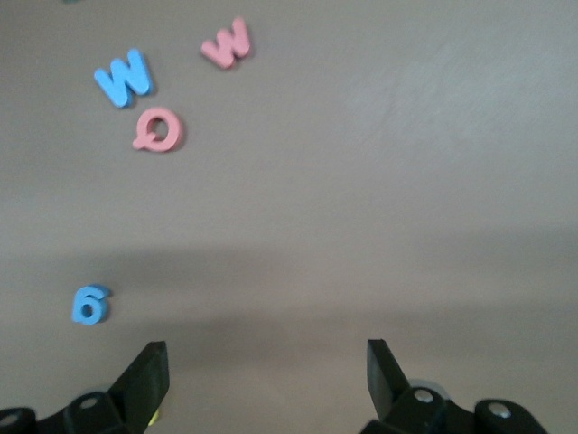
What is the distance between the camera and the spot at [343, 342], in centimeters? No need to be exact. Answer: 28 cm
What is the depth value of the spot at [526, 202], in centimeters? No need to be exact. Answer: 26 cm
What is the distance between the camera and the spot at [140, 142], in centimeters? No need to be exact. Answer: 26 cm
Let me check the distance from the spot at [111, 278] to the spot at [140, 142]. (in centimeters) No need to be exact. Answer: 11 cm
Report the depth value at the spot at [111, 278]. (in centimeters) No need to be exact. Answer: 28 cm
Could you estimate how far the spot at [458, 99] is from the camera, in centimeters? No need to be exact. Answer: 25 cm
